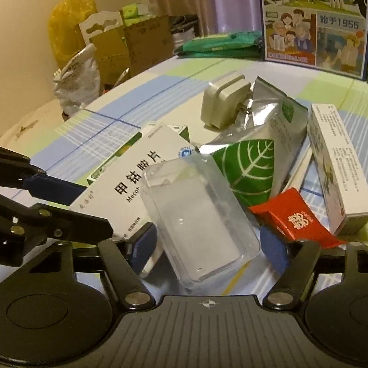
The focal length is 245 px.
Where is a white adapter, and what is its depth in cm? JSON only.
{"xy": [223, 99], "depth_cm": 26.4}
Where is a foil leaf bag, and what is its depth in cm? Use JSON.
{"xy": [254, 153], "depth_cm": 20.3}
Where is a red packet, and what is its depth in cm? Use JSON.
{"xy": [293, 218], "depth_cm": 16.9}
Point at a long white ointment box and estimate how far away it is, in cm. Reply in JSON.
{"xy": [339, 172], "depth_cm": 16.8}
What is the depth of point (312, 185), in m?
0.216
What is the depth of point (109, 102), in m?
0.426
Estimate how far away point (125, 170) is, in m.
0.180
